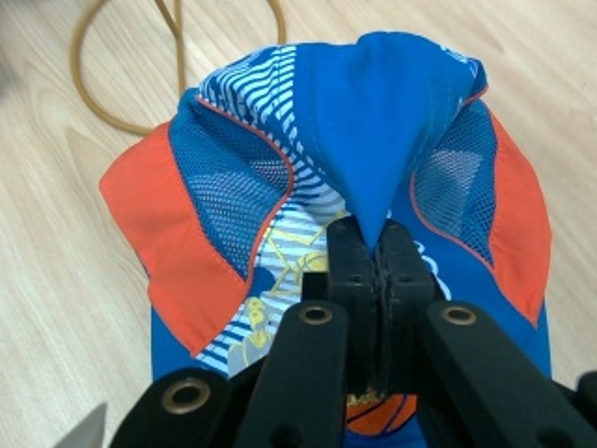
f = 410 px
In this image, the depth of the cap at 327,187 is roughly 4.8 inches.
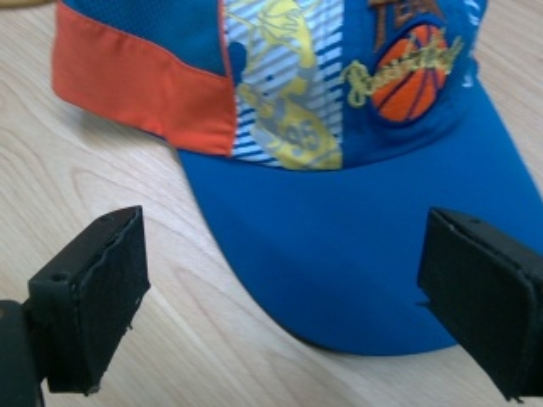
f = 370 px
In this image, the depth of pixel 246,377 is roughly 5.3 inches.
